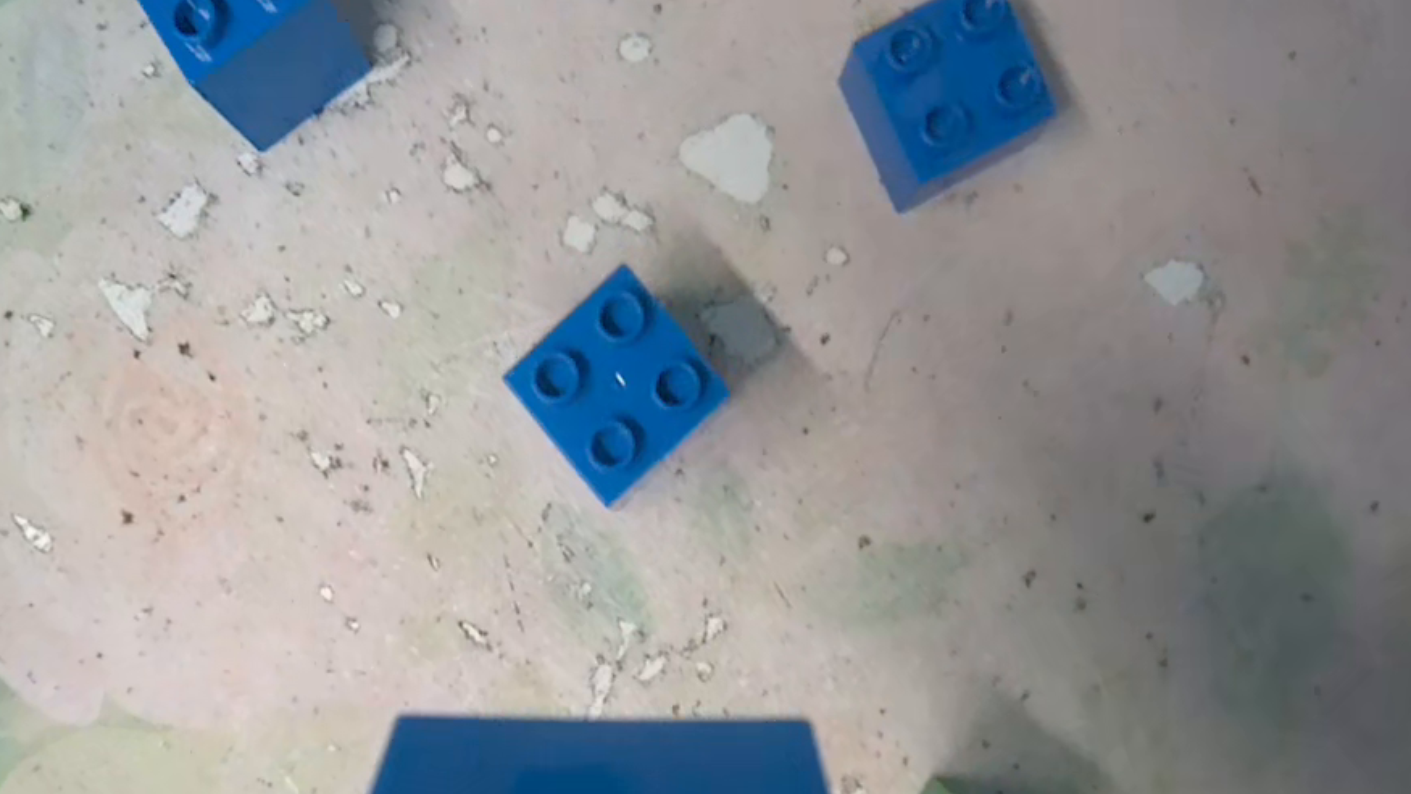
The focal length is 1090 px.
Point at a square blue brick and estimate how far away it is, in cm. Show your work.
Position in the image: (948, 92)
Edge pixels: (904, 16), (986, 164)
Apparent size = √((986 - 904)² + (164 - 16)²) = 169 px
Real size ≈ 3.3 cm
Depth = focal length · real size / apparent size = 1090 · 3.3 / 169 = 21.3 cm
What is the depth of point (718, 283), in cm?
24.6
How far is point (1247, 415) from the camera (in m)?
0.238
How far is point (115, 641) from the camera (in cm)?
25.5
